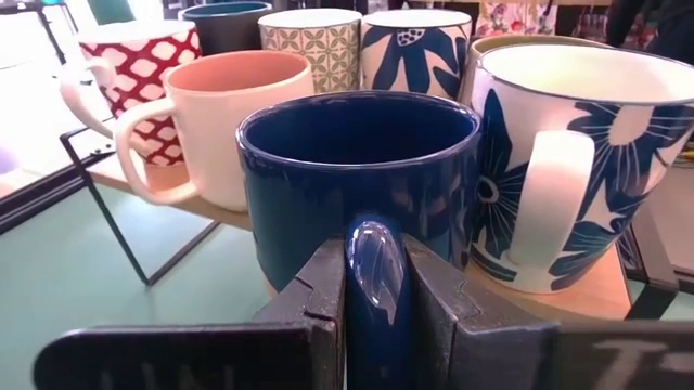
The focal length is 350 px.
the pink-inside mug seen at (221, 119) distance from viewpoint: 7.9 inches.
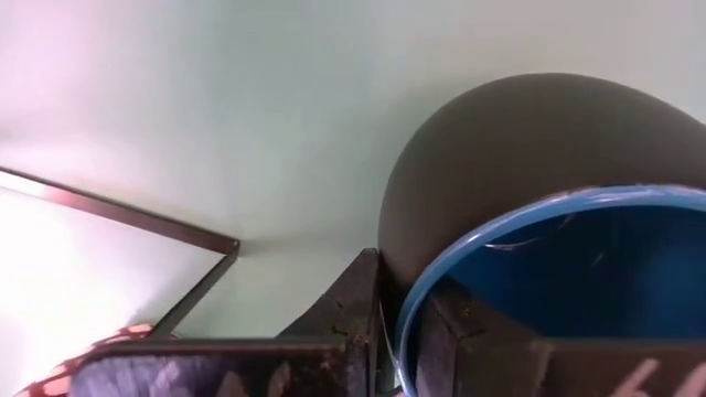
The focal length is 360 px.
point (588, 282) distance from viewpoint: 5.0 inches.
